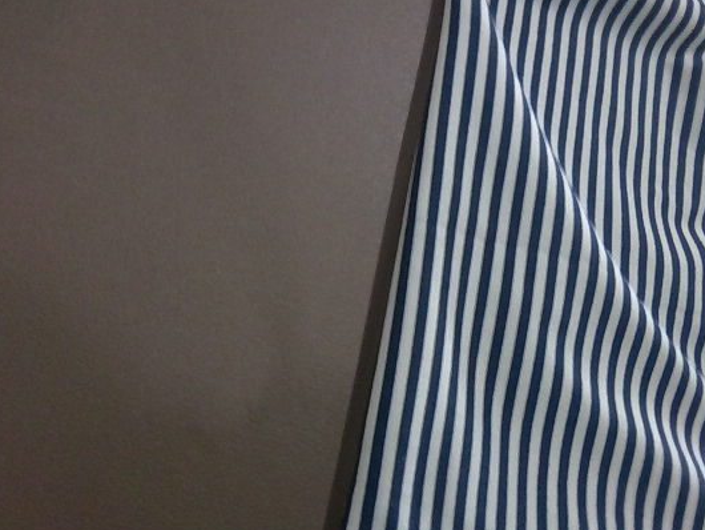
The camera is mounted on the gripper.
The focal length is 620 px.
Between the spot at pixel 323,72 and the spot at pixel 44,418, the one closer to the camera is the spot at pixel 44,418.
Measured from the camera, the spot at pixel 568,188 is 181mm away.
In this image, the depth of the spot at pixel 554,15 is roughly 199mm.
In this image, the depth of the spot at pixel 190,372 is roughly 149mm.
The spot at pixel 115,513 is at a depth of 138mm.
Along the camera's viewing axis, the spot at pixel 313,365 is 158mm out.
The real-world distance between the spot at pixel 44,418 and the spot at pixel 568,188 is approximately 149mm.
